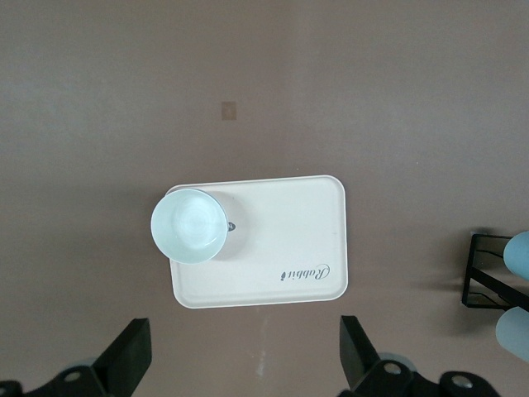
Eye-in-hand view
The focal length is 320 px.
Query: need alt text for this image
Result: Pale cup on a white tray, with a black rack of light blue items at the right edge.
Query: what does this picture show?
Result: It shows a gripper camera's view of a pale cup on a white tray, with part of a black rack off to the right.
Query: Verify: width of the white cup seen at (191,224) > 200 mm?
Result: No.
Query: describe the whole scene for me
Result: A white rectangular tray with rounded corners sits on a plain grey-brown surface, with a pale cup over its left end. A black rack holding light blue cup-like items is partly visible at the right edge. Black gripper parts show along the bottom of the frame.
